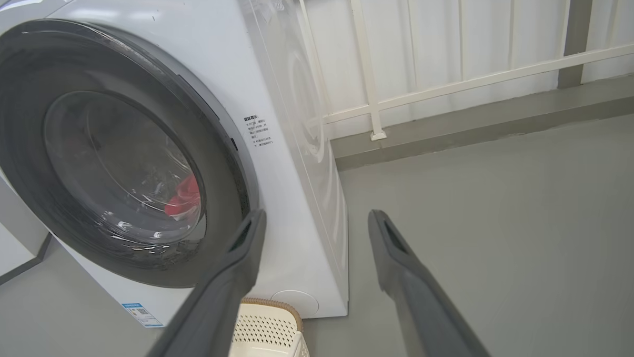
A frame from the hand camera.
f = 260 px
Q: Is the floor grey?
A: Yes, the floor is grey.
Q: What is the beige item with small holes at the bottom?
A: It is a plastic basket.
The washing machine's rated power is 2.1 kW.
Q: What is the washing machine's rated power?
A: The washing machine's rated power is 2.1 kW.
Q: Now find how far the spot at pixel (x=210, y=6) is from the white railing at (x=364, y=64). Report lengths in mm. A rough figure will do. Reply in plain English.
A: The real-world distance between the white railing at (x=364, y=64) and the spot at pixel (x=210, y=6) is approximately 875 millimeters.
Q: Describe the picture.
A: A white front-loading washing machine with a red item inside stands on a grey floor beside a white railing, with a beige basket below and two dark gripper fingers in the foreground.
